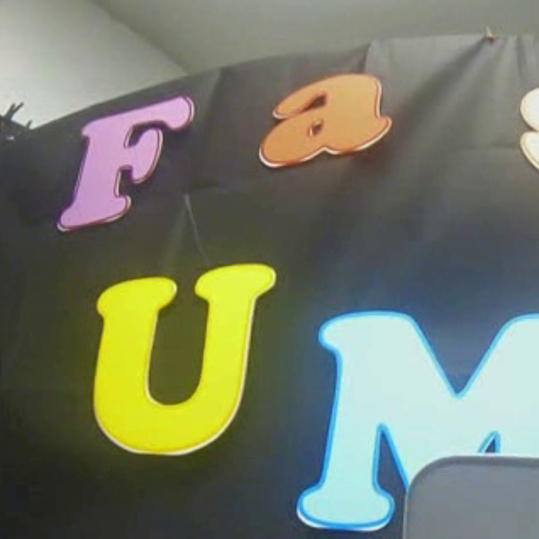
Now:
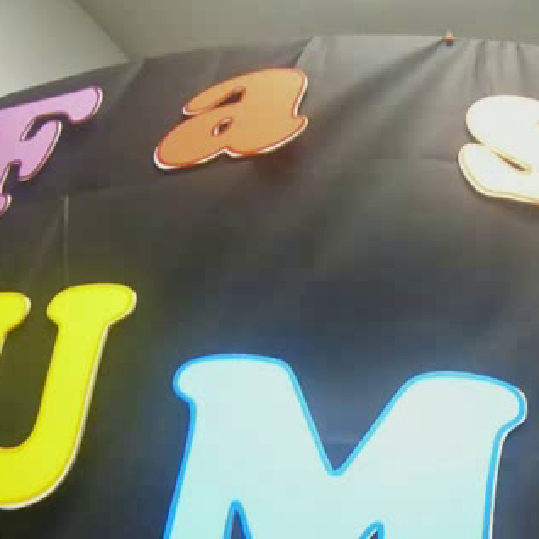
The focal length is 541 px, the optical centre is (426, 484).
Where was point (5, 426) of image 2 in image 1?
[170, 387]
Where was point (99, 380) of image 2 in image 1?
[252, 342]
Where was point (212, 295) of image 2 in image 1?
[338, 268]
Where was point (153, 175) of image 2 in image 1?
[262, 172]
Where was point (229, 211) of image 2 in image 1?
[338, 199]
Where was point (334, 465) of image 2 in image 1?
[456, 390]
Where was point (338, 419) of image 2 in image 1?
[455, 356]
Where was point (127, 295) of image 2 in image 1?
[267, 272]
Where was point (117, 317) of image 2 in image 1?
[262, 291]
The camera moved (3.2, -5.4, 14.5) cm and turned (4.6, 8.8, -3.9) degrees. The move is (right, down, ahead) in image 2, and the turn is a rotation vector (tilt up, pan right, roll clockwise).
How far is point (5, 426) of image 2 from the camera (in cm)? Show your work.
In image 1: (170, 387)
Lens distortion: too large to triangulate
Depth ~ 47.3 cm
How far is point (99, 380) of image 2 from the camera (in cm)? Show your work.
In image 1: (252, 342)
Lens distortion: too large to triangulate
Depth ~ 48.5 cm
